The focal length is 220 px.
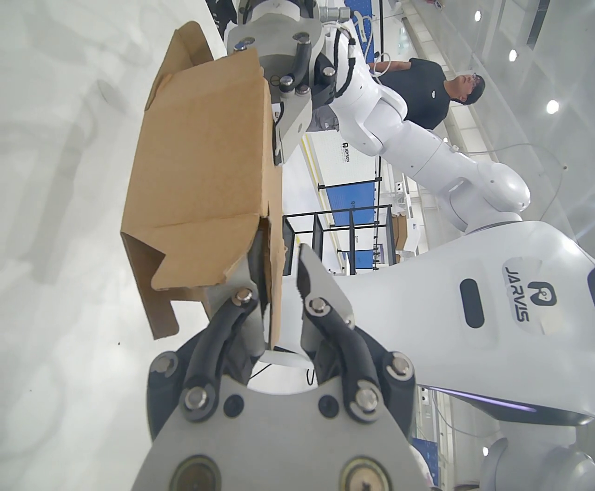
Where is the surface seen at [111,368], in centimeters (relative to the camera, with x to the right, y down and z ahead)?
(-17.8, 12.2, 21.8)

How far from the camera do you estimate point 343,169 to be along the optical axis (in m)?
3.690

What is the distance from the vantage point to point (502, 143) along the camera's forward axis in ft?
11.624

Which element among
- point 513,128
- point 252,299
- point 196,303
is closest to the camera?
point 252,299

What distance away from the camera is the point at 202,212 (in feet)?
0.315

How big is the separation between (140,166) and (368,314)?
1.363ft

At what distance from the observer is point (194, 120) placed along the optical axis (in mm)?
117

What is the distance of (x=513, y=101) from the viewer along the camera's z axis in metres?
3.211

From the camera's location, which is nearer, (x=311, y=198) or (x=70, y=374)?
(x=70, y=374)

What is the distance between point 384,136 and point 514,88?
5001mm

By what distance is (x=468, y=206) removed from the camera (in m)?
0.431

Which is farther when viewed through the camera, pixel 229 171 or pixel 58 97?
pixel 58 97

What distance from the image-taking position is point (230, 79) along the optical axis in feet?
0.402

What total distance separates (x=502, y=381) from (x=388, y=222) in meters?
1.830

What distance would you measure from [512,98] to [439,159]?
493.0 cm

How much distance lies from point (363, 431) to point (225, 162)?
10.9 centimetres

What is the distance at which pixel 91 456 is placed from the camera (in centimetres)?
18.4

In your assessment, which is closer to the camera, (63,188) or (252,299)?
(252,299)

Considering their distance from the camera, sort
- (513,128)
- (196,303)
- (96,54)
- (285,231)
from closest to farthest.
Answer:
(96,54)
(196,303)
(285,231)
(513,128)

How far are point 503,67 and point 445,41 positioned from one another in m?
1.749

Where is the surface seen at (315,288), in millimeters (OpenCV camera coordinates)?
(14, 17, 99)

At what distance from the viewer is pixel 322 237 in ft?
7.533

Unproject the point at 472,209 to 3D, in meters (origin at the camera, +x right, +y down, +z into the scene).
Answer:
(0.373, -0.080, 0.425)
